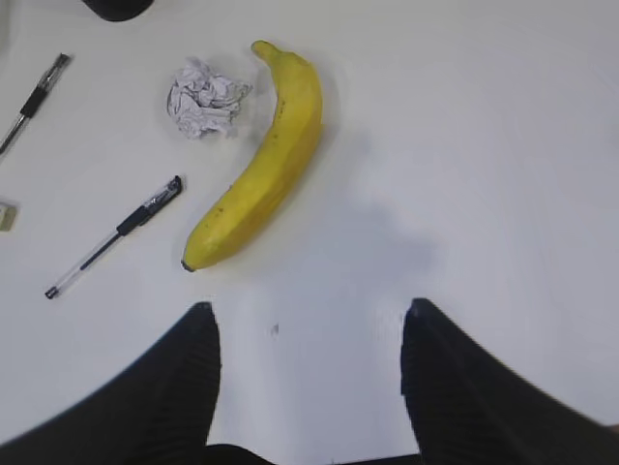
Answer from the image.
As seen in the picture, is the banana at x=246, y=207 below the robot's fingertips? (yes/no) no
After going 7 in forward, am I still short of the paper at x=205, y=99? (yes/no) yes
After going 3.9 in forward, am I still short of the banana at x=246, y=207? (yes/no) yes
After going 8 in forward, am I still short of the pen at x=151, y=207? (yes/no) yes
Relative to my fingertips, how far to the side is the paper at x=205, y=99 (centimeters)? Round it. left 7
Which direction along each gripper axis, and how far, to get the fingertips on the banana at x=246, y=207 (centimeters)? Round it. left 4; down 7; forward 22
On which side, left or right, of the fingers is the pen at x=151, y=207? left
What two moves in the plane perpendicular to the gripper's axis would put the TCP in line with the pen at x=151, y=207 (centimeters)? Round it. left 13; down 9
